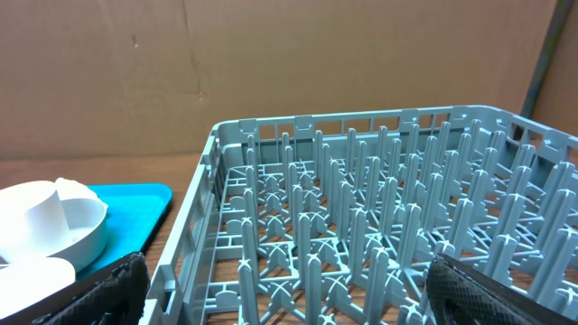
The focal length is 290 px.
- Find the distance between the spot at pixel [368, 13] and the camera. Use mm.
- Around 530 mm.
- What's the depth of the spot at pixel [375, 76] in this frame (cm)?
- Around 57.8 cm.
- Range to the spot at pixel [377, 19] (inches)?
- Around 21.0 in.
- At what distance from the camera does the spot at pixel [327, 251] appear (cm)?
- Around 32.7 cm.
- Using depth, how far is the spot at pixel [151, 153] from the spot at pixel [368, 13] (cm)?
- Around 52.3 cm.
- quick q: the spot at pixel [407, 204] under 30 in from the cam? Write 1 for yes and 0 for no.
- 1
